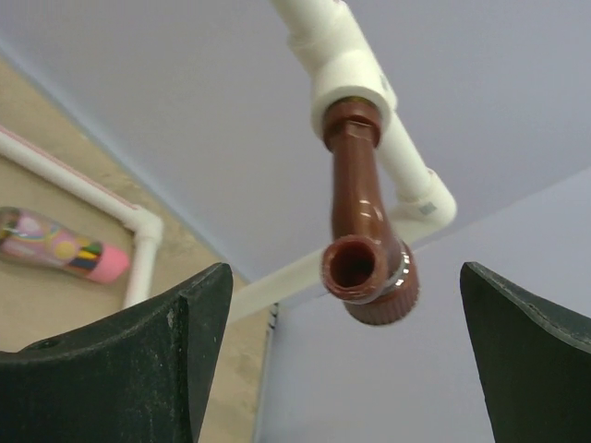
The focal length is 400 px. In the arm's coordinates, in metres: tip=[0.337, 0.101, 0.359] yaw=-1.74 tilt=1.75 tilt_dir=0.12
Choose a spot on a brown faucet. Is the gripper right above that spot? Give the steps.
Brown faucet: pixel (367, 267)
Spot straight below the gripper: (345, 269)
Offset right in the image: about -0.010 m, ignoring height (the point only appears right of the landing spot because of the viewpoint)
Offset up in the image: about -0.020 m
Image right, in the arm's axes = (cos(yaw), sin(yaw)) = (cos(-1.74), sin(-1.74)) = (-0.168, -0.986)
Image up, in the arm's axes = (-sin(yaw), cos(yaw)) = (0.986, -0.168)
Move = offset right * image right + offset up * image up = -0.010 * (-0.168, -0.986) + (-0.020) * (0.986, -0.168) = (-0.018, 0.013) m
New position = tip + move = (0.337, 0.101) + (-0.018, 0.013) = (0.319, 0.114) m
Distance to move = sqrt((-0.018)^2 + 0.013^2) = 0.022 m
Lined up (within 0.02 m)? 0.022 >= 0.02, so no
